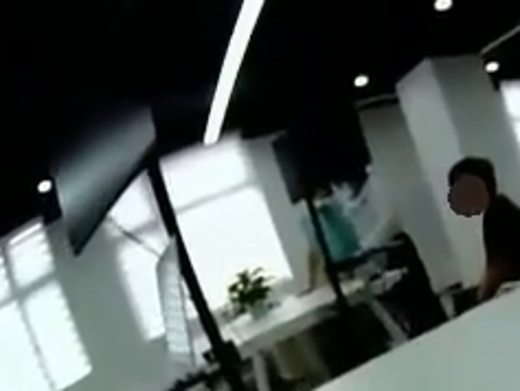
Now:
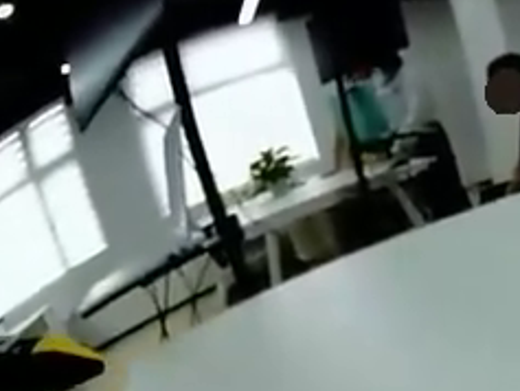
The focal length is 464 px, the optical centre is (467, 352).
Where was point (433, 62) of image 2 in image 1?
[393, 172]
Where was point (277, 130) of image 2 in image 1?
[250, 251]
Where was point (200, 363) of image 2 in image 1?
out of view
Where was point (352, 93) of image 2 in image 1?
[322, 211]
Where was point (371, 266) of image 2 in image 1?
[371, 381]
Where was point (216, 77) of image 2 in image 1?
[188, 198]
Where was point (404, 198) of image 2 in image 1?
[382, 313]
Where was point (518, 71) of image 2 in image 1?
[477, 175]
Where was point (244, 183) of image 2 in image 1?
[223, 305]
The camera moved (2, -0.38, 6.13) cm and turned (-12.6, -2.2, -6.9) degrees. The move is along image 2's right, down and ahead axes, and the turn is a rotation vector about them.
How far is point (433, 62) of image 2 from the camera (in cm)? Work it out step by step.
In image 1: (393, 172)
Lens distortion: too large to triangulate
Depth ≈ 388.7 cm
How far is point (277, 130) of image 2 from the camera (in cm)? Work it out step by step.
In image 1: (250, 251)
Lens distortion: too large to triangulate
Depth ≈ 357.4 cm
